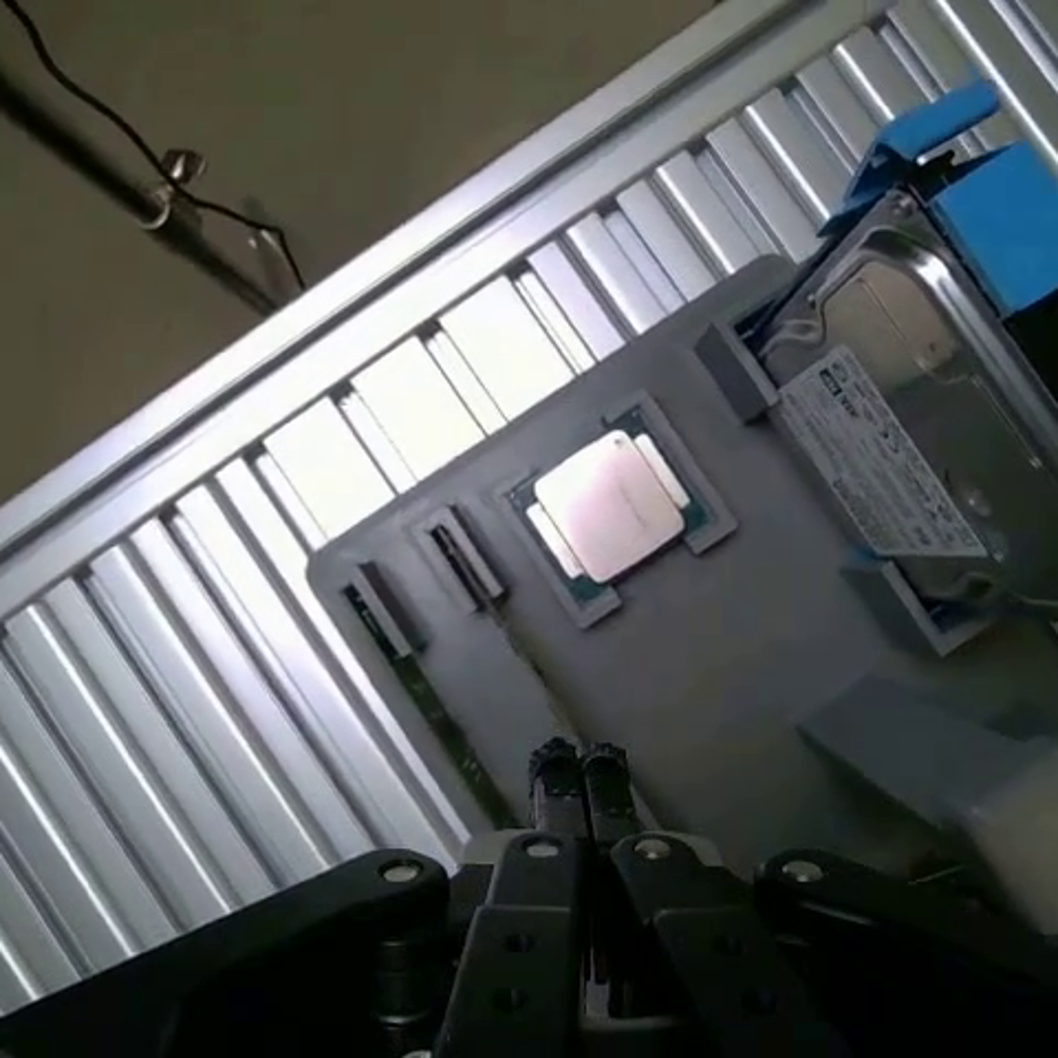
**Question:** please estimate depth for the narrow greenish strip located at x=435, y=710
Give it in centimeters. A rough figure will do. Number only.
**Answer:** 30

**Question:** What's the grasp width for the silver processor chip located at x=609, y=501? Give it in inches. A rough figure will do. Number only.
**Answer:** 2

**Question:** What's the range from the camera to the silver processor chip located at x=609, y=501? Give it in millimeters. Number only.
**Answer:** 293

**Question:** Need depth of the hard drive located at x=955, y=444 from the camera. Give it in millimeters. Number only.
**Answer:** 189

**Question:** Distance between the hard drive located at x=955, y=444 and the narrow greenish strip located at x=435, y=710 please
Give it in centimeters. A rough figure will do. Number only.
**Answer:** 18

